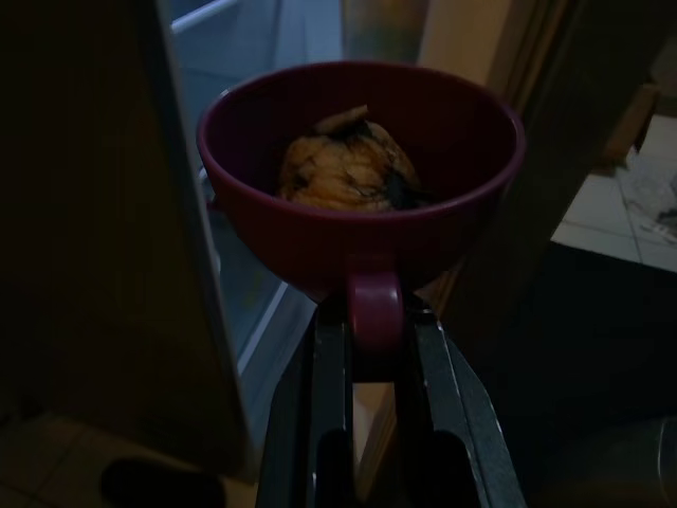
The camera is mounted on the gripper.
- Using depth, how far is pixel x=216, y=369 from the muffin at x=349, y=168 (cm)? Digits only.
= 42.0
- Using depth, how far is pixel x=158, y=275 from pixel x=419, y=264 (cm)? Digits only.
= 36.9
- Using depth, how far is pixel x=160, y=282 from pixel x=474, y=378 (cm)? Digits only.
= 39.8
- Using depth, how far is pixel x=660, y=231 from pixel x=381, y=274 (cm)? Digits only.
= 154.9
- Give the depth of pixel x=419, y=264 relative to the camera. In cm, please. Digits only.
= 10.2
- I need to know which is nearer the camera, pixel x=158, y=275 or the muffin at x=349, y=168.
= muffin at x=349, y=168
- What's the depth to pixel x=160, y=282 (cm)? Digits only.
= 41.9
